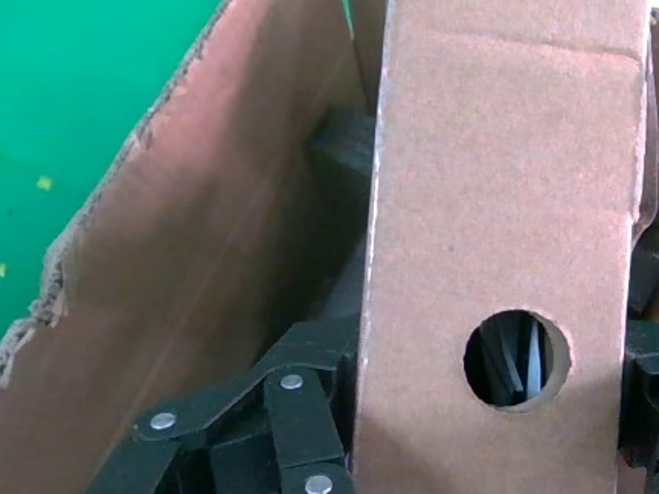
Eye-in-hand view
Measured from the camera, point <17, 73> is 60.2 cm away.
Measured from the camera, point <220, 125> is 37.6 cm away.
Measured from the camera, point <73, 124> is 58.7 cm away.
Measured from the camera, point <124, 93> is 58.3 cm away.
